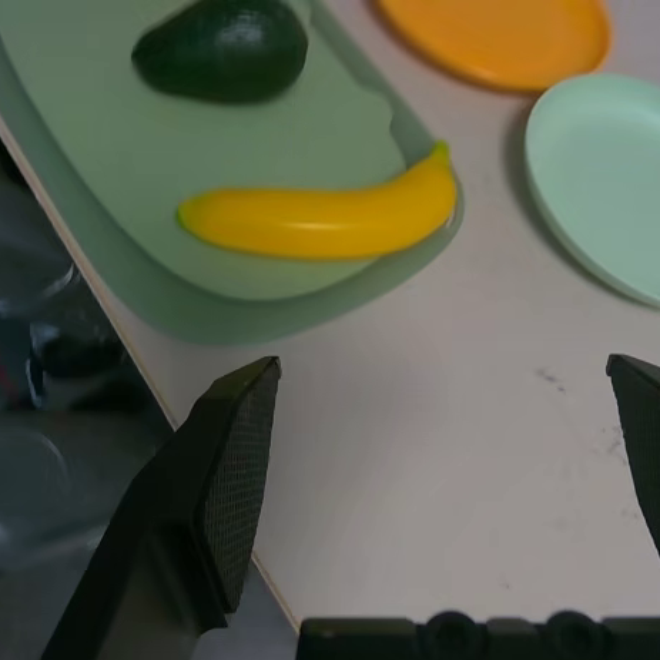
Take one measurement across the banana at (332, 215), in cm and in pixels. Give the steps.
Physical span: about 13.9 cm
Opposite edges: (209, 242), (457, 188)
Span in the image = sqrt((457 - 209)^2 + (242 - 188)^2) = 254 px
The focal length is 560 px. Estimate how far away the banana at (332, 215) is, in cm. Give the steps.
Depth = focal length * physical span / span in the image = 560 * 13.9 / 254 = 30.6 cm
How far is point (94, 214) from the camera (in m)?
0.285
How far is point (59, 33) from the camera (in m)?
0.320
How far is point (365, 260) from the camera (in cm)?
31.0
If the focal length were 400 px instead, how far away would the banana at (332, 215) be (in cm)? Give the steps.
Depth = focal length * physical span / span in the image = 400 * 13.9 / 254 = 21.9 cm
